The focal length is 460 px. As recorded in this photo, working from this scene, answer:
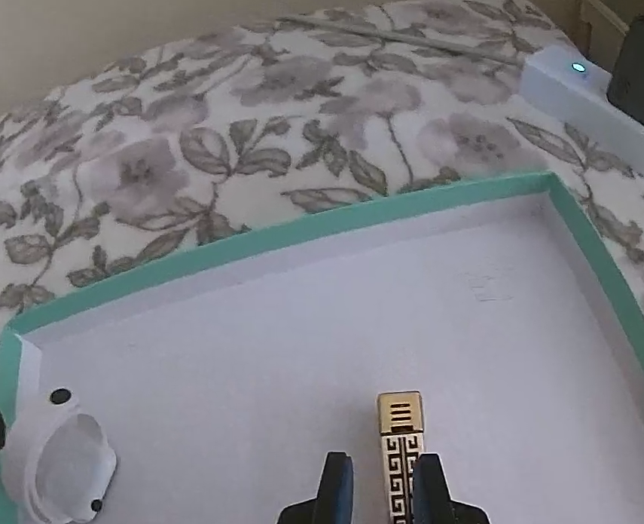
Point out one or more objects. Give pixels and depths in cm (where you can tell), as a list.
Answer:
- gold-and-black patterned bar [404, 492]
- white power strip [603, 108]: 23.8 cm
- white round case [68, 470]: 16.2 cm
- teal-rimmed white tray [287, 251]: 21.3 cm

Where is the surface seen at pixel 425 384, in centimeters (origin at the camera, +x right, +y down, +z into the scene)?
(4.2, 4.9, 18.1)

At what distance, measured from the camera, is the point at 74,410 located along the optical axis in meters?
0.16

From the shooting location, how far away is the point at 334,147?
0.27 metres

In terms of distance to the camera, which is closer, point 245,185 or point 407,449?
point 407,449

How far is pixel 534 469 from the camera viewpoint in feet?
0.50

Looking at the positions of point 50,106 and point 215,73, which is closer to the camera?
point 215,73

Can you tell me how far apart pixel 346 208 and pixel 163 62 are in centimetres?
29.1

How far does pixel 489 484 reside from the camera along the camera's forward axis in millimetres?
153

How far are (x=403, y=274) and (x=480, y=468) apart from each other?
9.4cm

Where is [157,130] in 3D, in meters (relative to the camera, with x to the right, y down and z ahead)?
(-0.121, -0.099, 0.317)

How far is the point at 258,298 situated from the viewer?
0.22m

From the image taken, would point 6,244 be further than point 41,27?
No

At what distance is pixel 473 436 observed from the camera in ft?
0.54

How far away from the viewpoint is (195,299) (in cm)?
22.1

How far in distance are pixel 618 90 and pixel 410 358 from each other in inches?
8.12

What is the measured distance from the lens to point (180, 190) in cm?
27.4

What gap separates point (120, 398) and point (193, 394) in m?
0.04
